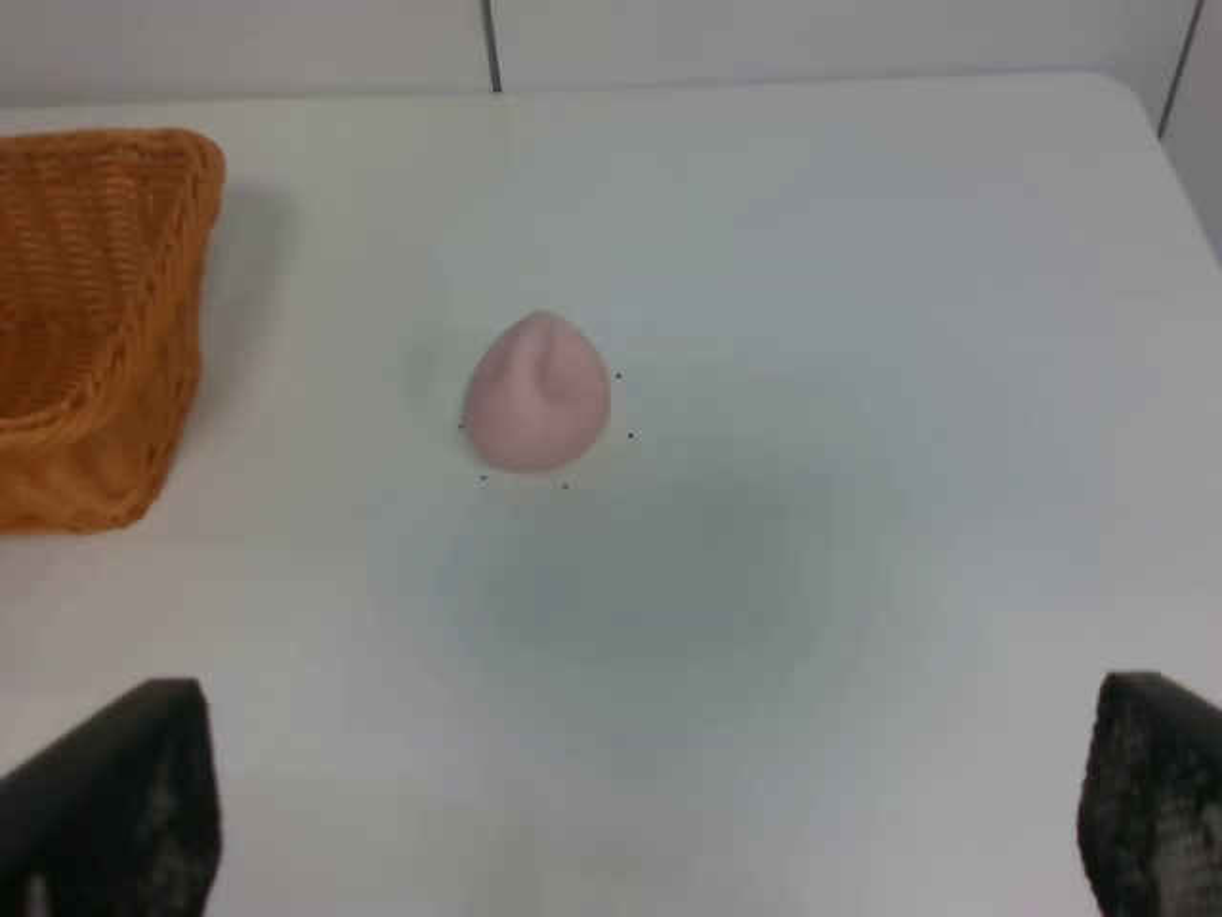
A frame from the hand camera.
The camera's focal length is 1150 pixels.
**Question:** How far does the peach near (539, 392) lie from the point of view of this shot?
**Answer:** Roughly 47.4cm from the viewpoint.

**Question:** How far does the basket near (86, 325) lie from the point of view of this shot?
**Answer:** Roughly 55.3cm from the viewpoint.

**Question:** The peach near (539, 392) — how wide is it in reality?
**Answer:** It measures about 6.8cm.

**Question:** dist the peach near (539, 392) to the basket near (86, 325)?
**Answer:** 23.6cm

